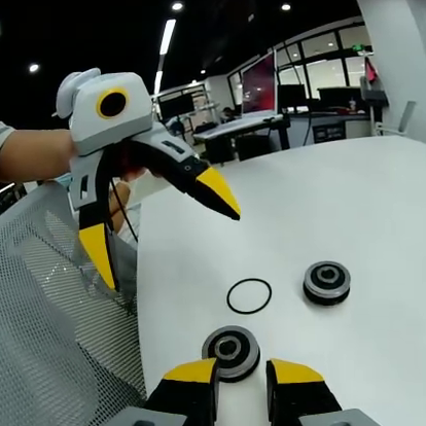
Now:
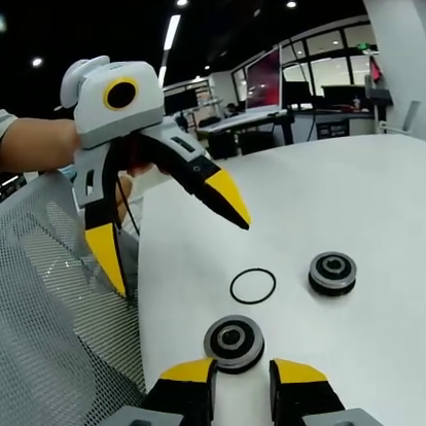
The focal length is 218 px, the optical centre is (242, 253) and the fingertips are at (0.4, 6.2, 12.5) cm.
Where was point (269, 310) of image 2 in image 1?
[265, 319]
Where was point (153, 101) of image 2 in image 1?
[143, 109]
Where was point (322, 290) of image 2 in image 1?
[317, 300]
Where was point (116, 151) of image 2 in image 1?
[109, 157]
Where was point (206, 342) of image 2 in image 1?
[204, 351]
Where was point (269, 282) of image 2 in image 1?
[264, 292]
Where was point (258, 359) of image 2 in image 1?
[254, 368]
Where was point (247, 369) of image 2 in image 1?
[244, 377]
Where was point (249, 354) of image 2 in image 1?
[245, 363]
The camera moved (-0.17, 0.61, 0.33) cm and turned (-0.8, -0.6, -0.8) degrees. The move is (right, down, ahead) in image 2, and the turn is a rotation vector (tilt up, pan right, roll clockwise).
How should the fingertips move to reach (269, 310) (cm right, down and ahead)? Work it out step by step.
Match in image 1: (265, 319)
Lens distortion: small
Corrected for the turn = (265, 319) rotated by (0.8, 0.6, 0.8) degrees = (266, 316)
Disparity in y = 316 - 310 = 6 px, too small to triangulate
Estimated depth ≈ 17.7 cm
Right of the camera = (x - centre x) × depth / focal length = (269 - 242) × 17.7 / 218 = 2.2 cm
Down from the camera = (y - centre y) × depth / focal length = (310 - 253) × 17.7 / 218 = 4.6 cm
Offset = (right, down, depth) - fingertips = (2.2, 4.6, 17.7) - (0.4, 6.2, 12.5) = (1.8, -1.6, 5.2) cm
Between the fingers? no
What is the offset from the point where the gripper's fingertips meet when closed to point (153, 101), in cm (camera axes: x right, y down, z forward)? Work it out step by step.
Match in image 1: (143, 109)
Lens distortion: too large to triangulate
Estimated depth ≈ 13.5 cm
Right of the camera ≈ -7.3 cm
Down from the camera ≈ -12.5 cm
Offset = (right, down, depth) - fingertips = (-7.3, -12.5, 13.5) - (0.4, 6.2, 12.5) = (-7.7, -18.7, 1.0) cm
Between the fingers? no
